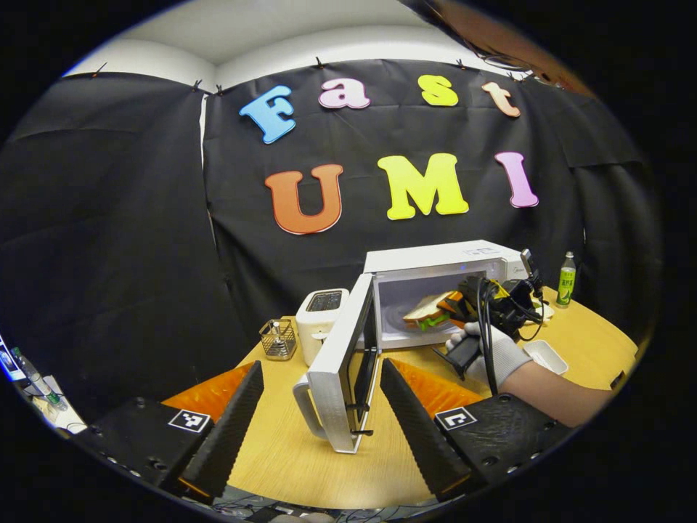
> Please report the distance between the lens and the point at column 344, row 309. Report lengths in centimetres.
30.7 cm
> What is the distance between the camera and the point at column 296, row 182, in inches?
32.1 in
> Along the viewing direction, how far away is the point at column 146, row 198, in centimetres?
53.6 cm
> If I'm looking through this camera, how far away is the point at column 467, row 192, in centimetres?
81.3 cm
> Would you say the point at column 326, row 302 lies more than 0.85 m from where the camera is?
no
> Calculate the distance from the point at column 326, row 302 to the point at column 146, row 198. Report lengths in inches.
28.4 in
